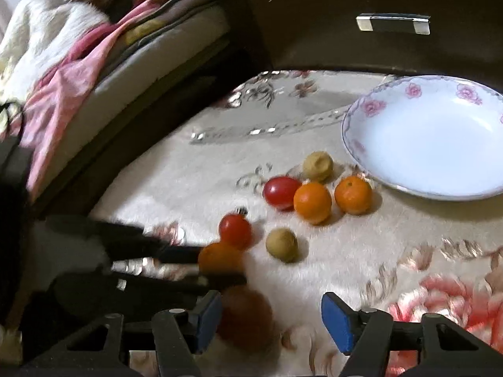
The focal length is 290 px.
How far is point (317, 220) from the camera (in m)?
0.23
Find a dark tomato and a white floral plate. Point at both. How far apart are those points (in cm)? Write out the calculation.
Dark tomato: at (278, 190), depth: about 24.8 cm
White floral plate: at (431, 137), depth: about 24.2 cm
Gap across the image: about 15.8 cm
Depth gap = 24.8 - 24.2 = 0.6 cm
Distance = sqrt(gap across the image^2 + depth gap^2) = sqrt(15.8^2 + 0.6^2) = 15.8 cm
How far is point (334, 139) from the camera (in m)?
0.30
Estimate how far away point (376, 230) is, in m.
0.22
